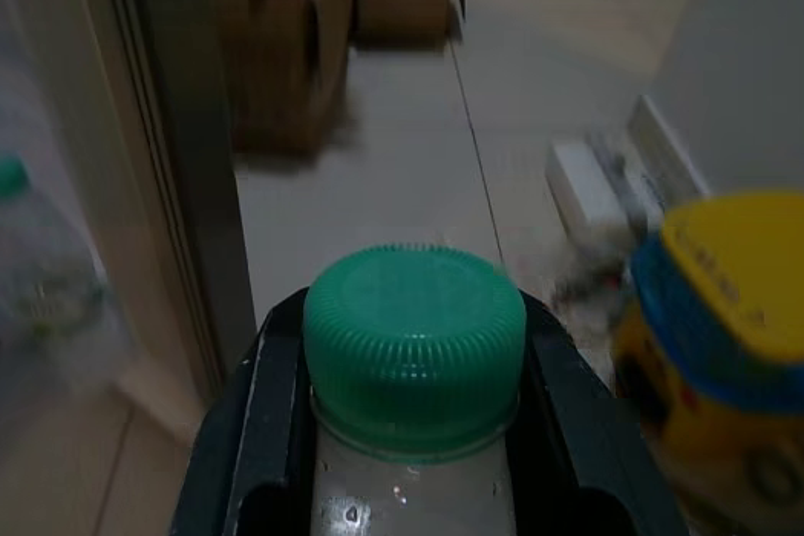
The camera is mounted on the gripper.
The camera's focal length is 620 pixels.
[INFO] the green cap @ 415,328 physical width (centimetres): 2.5
